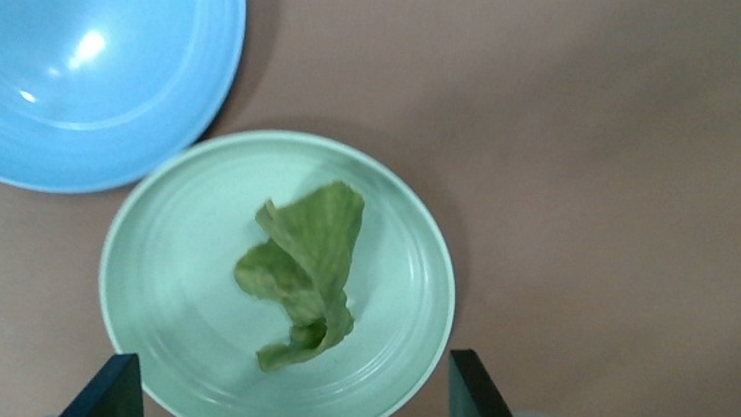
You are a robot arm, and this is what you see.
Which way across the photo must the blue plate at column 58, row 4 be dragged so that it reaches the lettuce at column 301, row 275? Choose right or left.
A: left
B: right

B

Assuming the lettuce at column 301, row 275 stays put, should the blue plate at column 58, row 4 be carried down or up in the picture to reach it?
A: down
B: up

A

